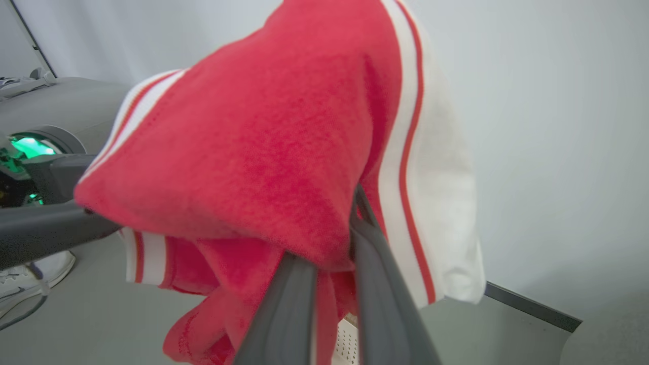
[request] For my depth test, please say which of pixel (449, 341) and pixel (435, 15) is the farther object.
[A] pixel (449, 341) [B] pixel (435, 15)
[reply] A
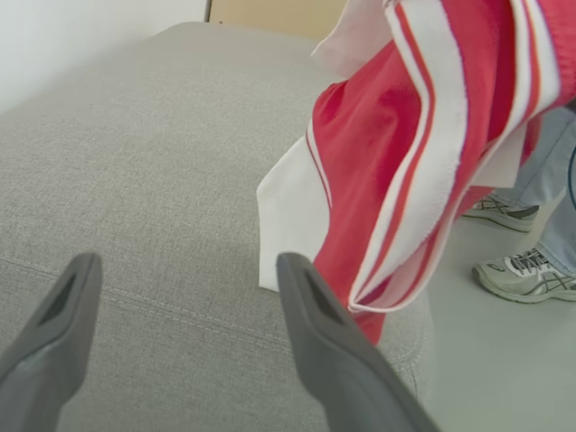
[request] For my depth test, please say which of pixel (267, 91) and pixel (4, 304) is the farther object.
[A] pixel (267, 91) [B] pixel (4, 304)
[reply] A
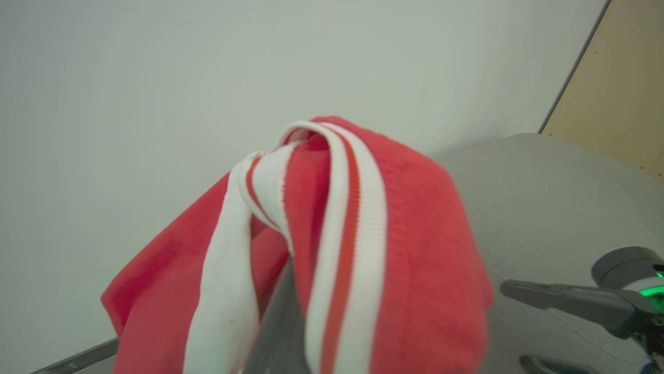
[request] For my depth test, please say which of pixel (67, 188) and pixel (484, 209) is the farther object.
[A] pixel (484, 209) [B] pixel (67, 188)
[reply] A
